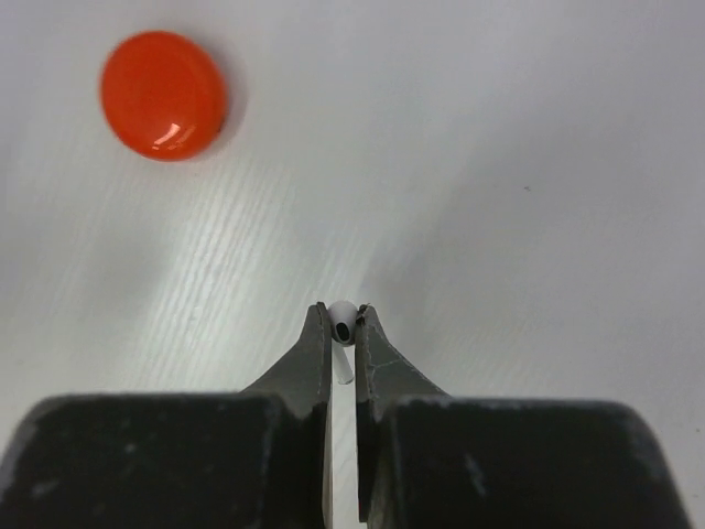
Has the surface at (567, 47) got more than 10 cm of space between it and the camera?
Yep

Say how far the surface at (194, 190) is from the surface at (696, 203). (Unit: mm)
214 mm

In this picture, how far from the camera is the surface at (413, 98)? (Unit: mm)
177 mm

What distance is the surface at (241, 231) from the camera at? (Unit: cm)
19 cm

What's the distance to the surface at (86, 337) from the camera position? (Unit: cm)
20 cm

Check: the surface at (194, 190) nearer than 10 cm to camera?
Nope

